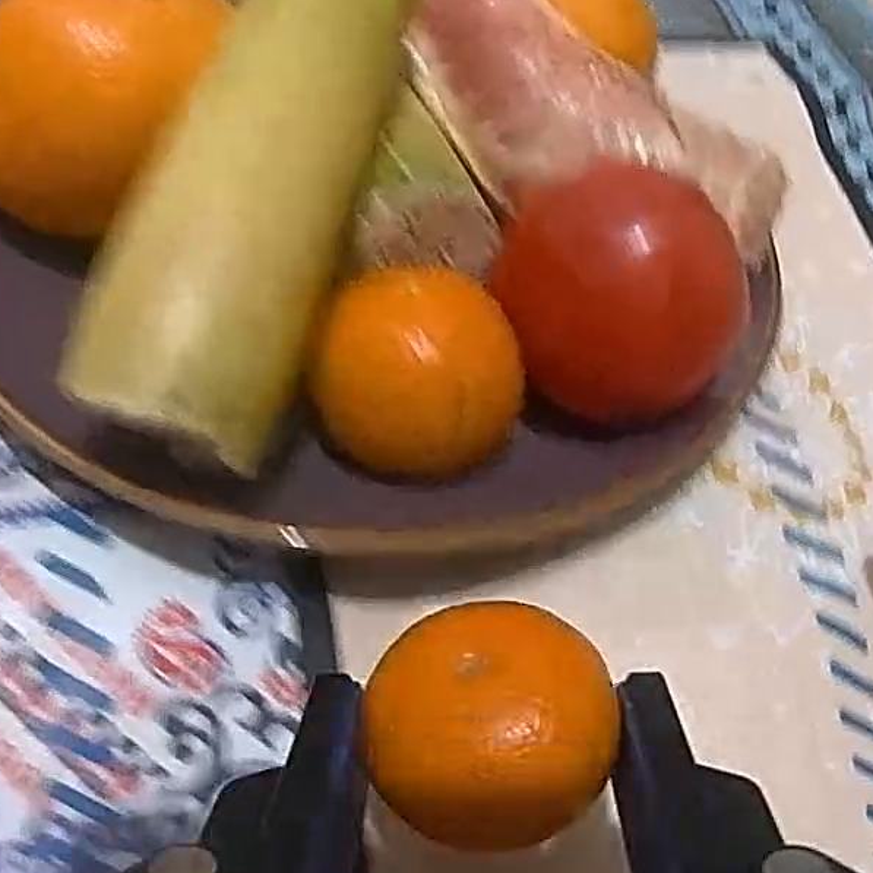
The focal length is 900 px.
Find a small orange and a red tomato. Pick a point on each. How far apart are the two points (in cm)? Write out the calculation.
Small orange: at (489, 714), depth ≈ 10.6 cm
Red tomato: at (619, 278), depth ≈ 14.9 cm
Gap in the image plane ≈ 6.6 cm
Depth gap = 14.9 − 10.6 = 4.3 cm
Total distance = √(gap in the image plane² + depth gap²) = √(6.6² + 4.3²) = 7.9 cm
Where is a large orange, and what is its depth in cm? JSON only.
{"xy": [82, 60], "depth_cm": 14.2}
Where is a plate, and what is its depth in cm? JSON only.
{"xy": [0, 284], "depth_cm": 15.7}
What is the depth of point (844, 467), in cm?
19.9
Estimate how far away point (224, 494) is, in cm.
13.9
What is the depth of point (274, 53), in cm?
13.4
